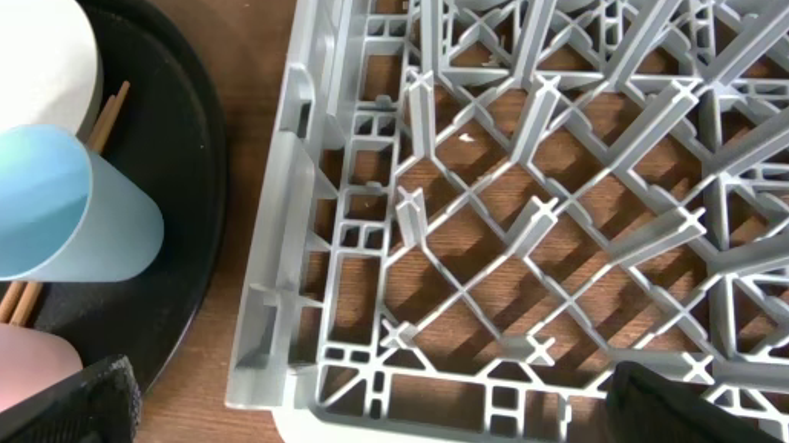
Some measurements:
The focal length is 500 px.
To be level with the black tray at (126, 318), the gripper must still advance 0.169 metres.
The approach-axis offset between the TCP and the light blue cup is 0.178 metres.
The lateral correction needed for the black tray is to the left.
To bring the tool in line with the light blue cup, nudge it left.
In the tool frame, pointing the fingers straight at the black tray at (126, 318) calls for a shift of 0.147 metres left and 0.116 metres down.
